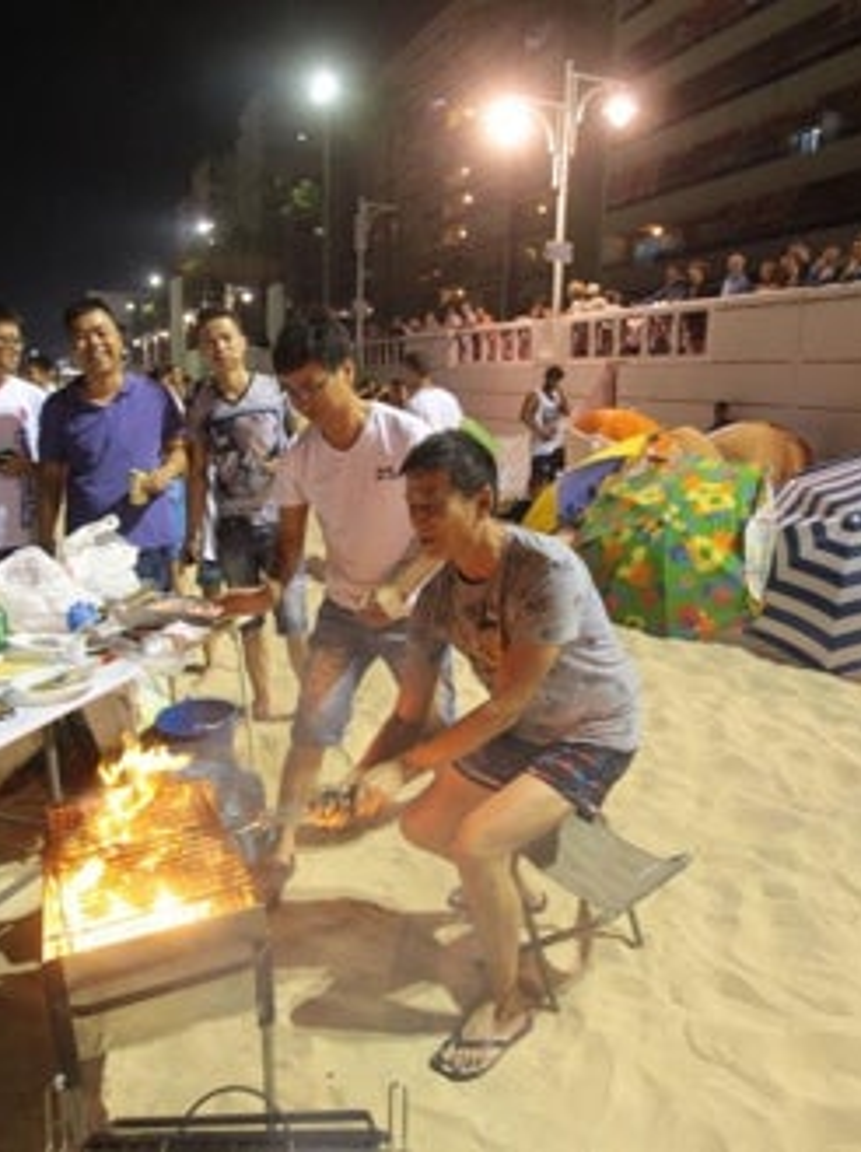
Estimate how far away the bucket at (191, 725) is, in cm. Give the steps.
Opposite edges: (151, 726), (238, 726)
True span ≈ 37.1 cm
Apparent span = 238 − 151 = 87 px
Focal length ≈ 850 px
Depth = focal length × true span / apparent span = 850 × 37.1 / 87 = 362.5 cm
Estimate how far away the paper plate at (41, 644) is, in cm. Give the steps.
Opposite edges: (8, 641), (70, 643)
True span ≈ 25.2 cm
Apparent span = √((70 − 8)² + (643 − 641)²) = 62 px
Depth = focal length × true span / apparent span = 850 × 25.2 / 62 = 345.5 cm
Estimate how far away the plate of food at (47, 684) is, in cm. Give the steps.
Opposite edges: (9, 692), (94, 674)
True span ≈ 31.3 cm
Apparent span = √((94 − 9)² + (692 − 674)²) = 87 px
Depth = focal length × true span / apparent span = 850 × 31.3 / 87 = 305.8 cm
